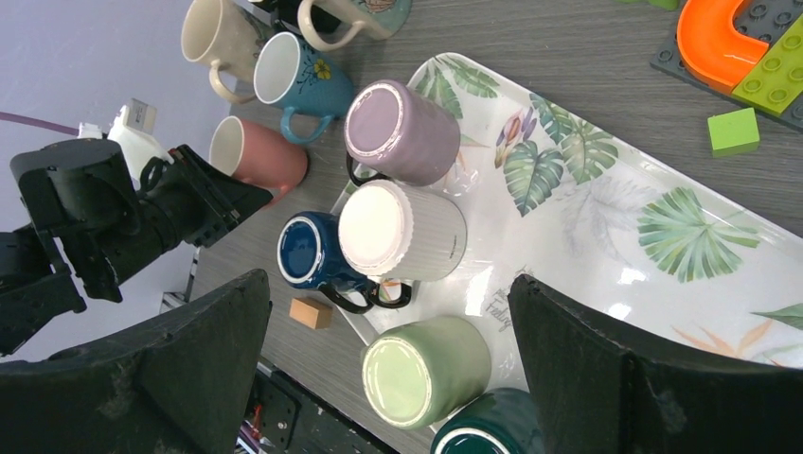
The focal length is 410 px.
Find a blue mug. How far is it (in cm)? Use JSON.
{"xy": [302, 85], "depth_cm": 44.7}
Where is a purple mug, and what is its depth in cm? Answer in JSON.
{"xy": [402, 131], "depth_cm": 36.1}
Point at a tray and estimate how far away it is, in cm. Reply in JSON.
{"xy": [597, 222], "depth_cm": 33.7}
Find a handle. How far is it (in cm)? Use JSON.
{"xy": [238, 99], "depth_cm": 51.9}
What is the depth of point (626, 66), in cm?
34.2
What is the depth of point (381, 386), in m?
0.344
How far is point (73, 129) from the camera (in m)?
0.596
